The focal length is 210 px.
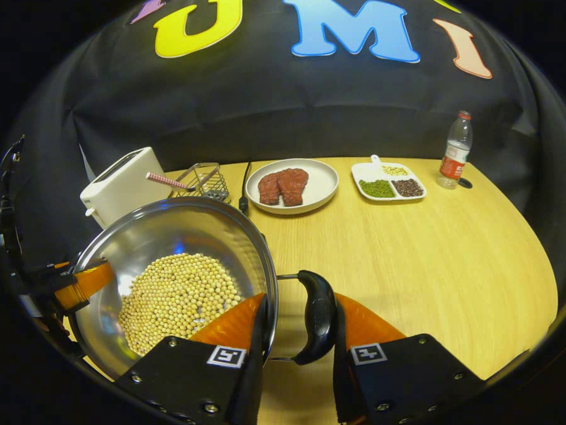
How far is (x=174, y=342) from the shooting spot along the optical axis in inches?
2.55

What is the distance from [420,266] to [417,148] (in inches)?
16.81

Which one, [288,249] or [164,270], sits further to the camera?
[288,249]

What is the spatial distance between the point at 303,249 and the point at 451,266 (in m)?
0.260

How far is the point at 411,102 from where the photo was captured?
38.2 cm

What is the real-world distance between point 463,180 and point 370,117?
0.333 metres

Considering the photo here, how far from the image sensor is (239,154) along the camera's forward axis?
581 millimetres

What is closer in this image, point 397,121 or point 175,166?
point 397,121

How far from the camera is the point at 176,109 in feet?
1.551

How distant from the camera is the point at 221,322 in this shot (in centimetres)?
9.8

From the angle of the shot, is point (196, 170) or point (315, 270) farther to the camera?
point (196, 170)

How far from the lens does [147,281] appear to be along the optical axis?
0.215m

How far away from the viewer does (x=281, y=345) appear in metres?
0.196

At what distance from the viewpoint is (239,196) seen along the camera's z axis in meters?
0.454

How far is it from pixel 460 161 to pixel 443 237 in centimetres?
22.4

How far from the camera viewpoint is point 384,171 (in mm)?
443

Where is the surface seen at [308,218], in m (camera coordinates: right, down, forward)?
(0.047, 0.013, 0.377)

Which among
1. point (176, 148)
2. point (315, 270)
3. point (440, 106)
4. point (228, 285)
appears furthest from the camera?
point (176, 148)

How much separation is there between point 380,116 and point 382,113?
0.039 feet

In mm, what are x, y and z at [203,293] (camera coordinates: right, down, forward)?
(-90, 104, 198)

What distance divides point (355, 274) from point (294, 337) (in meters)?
0.134

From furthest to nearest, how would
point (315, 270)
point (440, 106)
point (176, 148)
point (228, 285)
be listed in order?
1. point (176, 148)
2. point (440, 106)
3. point (315, 270)
4. point (228, 285)

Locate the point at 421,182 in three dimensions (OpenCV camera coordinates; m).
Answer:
(0.340, -0.085, 0.408)
